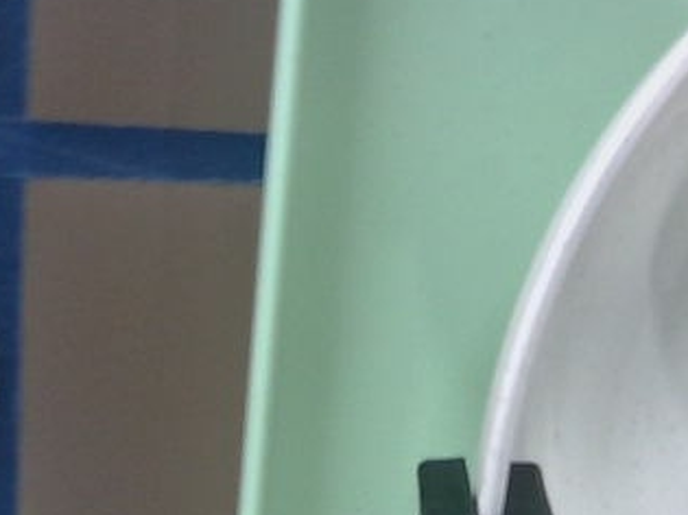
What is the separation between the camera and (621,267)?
0.539 ft

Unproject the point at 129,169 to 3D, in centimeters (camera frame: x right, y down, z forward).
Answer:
(-4.0, -1.7, 19.6)

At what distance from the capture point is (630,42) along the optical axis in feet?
0.77

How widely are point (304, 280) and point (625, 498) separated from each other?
78 millimetres

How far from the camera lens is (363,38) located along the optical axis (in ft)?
0.69

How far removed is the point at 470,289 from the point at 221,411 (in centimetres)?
6.1

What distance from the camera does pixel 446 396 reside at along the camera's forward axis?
23.1 cm

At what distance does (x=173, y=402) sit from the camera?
0.679 feet

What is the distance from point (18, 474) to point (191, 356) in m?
0.04

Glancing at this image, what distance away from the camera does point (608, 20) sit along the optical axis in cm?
23.1

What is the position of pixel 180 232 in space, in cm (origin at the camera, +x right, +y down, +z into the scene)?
(-3.2, -0.5, 20.2)

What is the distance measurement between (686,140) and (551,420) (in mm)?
50

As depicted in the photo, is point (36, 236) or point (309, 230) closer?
point (36, 236)

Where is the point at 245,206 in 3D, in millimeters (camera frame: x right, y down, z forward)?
(-20, -10, 206)

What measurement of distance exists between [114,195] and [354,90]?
5.3 cm

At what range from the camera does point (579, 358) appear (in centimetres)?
16.5

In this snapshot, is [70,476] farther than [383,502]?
No

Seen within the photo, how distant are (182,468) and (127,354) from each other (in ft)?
0.09

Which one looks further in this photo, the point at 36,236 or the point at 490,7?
the point at 490,7

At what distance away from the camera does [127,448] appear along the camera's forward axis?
0.672 feet

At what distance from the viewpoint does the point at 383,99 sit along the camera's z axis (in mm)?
213
